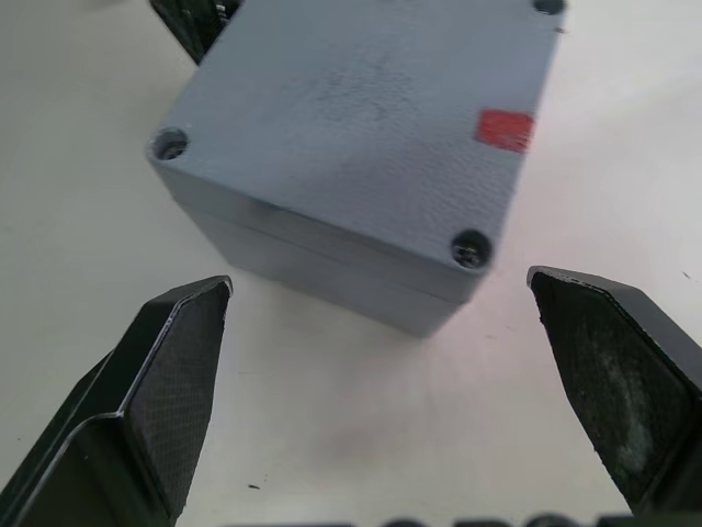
Find the distance between the box at pixel x=362, y=144 and the camera. (Unit: mm) Roughly is fine. Use a full sentence.
The camera is separated from the box at pixel x=362, y=144 by 89 mm.
If I'm looking through this camera, how far away is the surface at x=394, y=186? (Unit: mm) Roughly is fine. Use a full sentence.
By my estimate, the surface at x=394, y=186 is 85 mm from the camera.
Tell me if the surface at x=635, y=311 is farther away than the surface at x=384, y=113. Reply YES or NO.
NO
what is distance of the surface at x=176, y=121 to the camera
(Unit: mm) Roughly is fine. Use a full sentence.
Relative to the camera, the surface at x=176, y=121 sits at a depth of 92 mm.
Let me know the depth of the surface at x=299, y=23. (Unit: mm) Roughly is fine. Use a full sentence.
Looking through the camera, the surface at x=299, y=23 is about 102 mm away.
What depth would a depth sensor at the camera report for the surface at x=434, y=288? (Unit: mm) Roughly is fine. Use a full sentence.
From the viewpoint of this photo, the surface at x=434, y=288 is 93 mm away.
Give the depth of the surface at x=365, y=262 relative to the camera. (Unit: mm) Roughly is fine. Use a full sentence.
The distance between the lens and the surface at x=365, y=262 is 96 mm.
